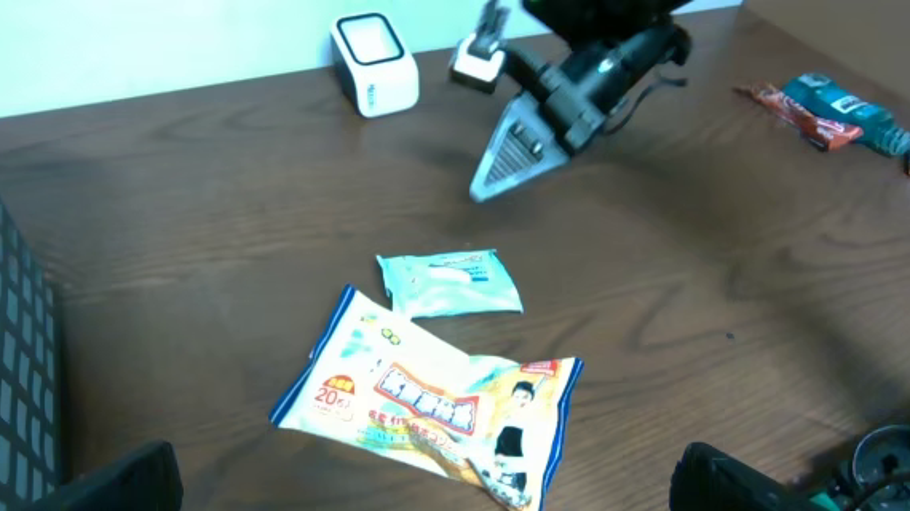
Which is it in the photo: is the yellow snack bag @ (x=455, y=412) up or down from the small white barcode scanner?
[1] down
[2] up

1

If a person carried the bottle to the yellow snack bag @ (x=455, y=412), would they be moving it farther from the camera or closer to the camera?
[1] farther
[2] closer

2

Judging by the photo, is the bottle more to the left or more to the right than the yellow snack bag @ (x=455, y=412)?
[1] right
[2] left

1

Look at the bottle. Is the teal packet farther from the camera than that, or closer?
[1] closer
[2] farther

1

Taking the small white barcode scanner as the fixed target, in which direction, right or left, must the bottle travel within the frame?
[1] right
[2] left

2

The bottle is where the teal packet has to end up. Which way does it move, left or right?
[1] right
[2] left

1

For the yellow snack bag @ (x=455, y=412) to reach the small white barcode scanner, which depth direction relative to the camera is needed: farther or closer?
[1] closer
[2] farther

2

